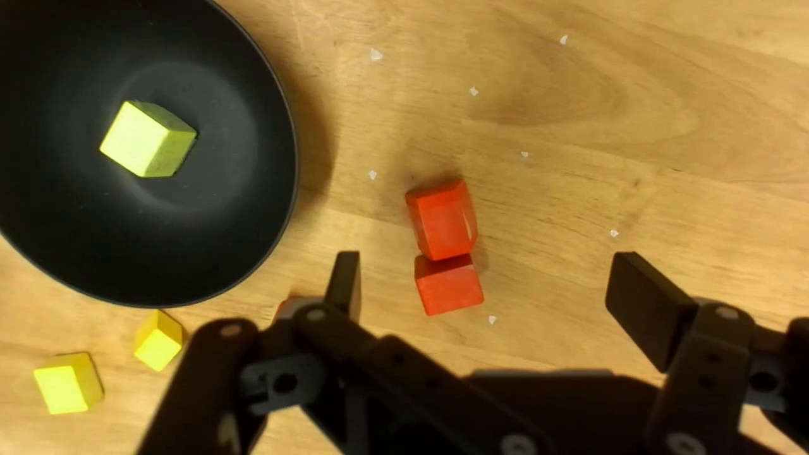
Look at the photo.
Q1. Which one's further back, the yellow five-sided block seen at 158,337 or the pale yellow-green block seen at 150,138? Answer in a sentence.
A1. Between the yellow five-sided block seen at 158,337 and the pale yellow-green block seen at 150,138, the greater distance from the camera belongs to the yellow five-sided block.

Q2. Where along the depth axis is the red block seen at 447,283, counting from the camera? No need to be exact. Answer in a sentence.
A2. The estimated depth of the red block seen at 447,283 from the camera is 276 mm.

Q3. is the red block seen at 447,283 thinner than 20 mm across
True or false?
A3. False

